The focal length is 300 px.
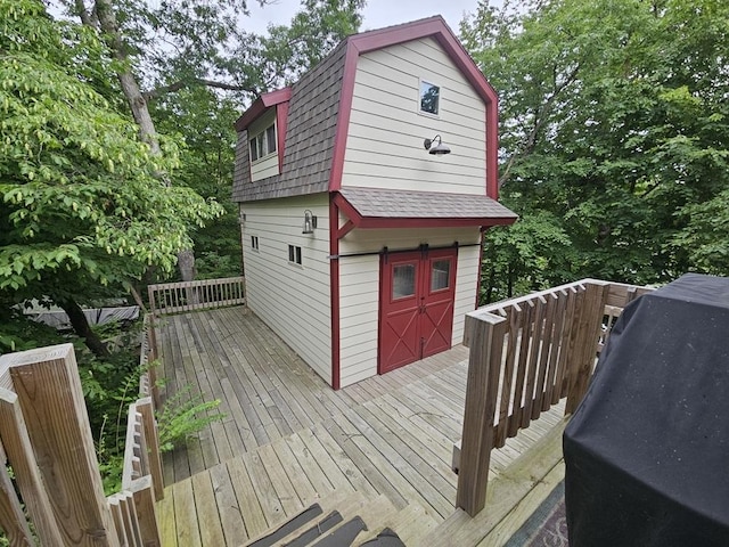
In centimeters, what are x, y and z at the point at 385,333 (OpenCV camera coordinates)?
(32, 91, 457)

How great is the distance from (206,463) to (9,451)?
2988mm

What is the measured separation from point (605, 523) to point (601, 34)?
827cm

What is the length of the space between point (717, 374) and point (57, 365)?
1.81 meters

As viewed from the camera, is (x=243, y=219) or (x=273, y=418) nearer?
(x=273, y=418)

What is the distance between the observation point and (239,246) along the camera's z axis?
11.1 meters

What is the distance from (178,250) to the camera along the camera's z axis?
328 centimetres

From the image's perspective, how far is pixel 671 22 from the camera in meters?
5.68

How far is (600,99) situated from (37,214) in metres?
8.96

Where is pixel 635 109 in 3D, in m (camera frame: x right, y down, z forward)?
(5.13, -3.10, 5.73)

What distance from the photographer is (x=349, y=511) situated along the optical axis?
7.17 ft

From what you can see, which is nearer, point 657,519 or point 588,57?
point 657,519

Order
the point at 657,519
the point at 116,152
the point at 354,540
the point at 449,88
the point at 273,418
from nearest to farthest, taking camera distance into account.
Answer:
the point at 657,519
the point at 354,540
the point at 116,152
the point at 273,418
the point at 449,88

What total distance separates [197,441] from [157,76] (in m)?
9.11

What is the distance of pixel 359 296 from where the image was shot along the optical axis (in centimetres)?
424

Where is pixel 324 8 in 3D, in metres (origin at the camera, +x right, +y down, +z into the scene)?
(-1.20, -7.89, 8.99)

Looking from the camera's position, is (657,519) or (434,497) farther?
(434,497)

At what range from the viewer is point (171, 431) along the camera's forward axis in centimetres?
294

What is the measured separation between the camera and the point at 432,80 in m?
4.46

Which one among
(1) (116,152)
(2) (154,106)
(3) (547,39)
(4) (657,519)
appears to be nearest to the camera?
(4) (657,519)

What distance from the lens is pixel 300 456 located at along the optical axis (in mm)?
2986

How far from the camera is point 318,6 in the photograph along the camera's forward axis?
898cm

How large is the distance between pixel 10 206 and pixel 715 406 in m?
4.57
